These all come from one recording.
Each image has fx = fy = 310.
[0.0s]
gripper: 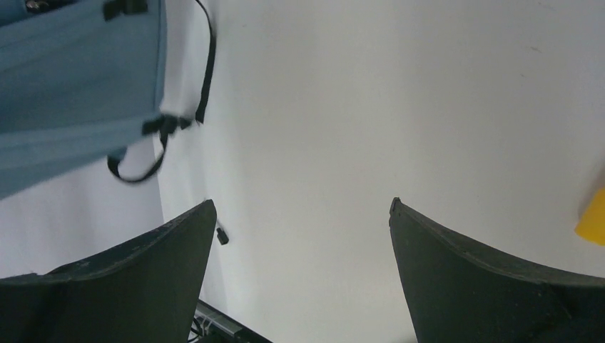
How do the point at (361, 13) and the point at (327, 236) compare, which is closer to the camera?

the point at (361, 13)

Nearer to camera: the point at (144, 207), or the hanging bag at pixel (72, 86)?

the hanging bag at pixel (72, 86)

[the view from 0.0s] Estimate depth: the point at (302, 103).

about 40.3cm

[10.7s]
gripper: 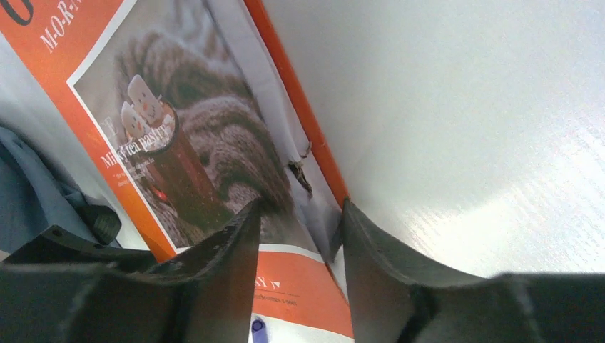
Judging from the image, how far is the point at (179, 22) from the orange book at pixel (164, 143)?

about 6.6cm

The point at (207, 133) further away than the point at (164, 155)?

no

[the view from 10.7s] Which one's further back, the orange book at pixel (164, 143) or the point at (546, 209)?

the orange book at pixel (164, 143)

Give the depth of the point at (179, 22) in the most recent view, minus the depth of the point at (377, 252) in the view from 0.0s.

-21.9cm

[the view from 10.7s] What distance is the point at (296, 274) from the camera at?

about 15.8cm

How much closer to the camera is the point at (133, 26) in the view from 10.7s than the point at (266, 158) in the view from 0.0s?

32.7cm

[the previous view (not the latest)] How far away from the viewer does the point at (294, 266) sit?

about 45.8cm

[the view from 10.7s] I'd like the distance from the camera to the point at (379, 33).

about 11.2cm

